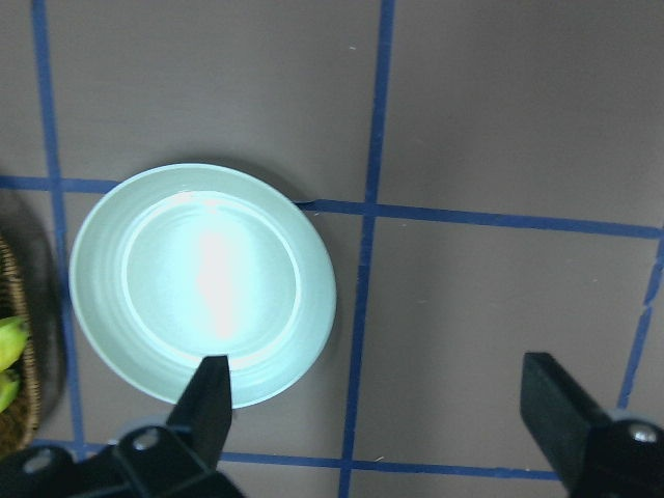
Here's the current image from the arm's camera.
How far is it from the spot at pixel 323,99 over to the spot at pixel 271,248, in inches? Leave out the unit. 4.6
What's the z-distance of the spot at pixel 351,316 from the camera, in inches? Leave out the unit. 15.6
I need to know which is nearer the camera, the spot at pixel 575,192 or the spot at pixel 398,455. spot at pixel 575,192
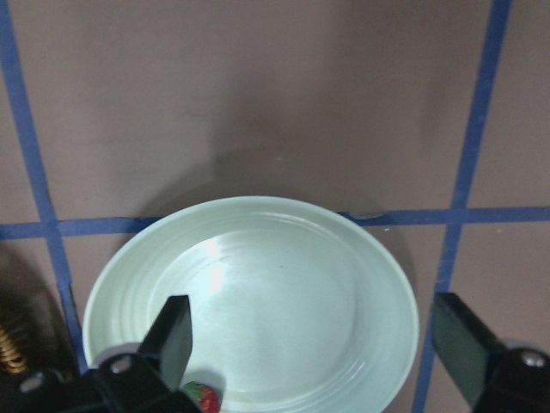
How far is it from the spot at pixel 383,275 over to the spot at pixel 493,70, in inches? Leave out the unit. 4.9
What's the z-distance of the spot at pixel 28,237 from the camera, in inches? Leave out the unit. 9.2
I need to know which is nearer the camera, the spot at pixel 331,390 or the spot at pixel 191,230. spot at pixel 191,230
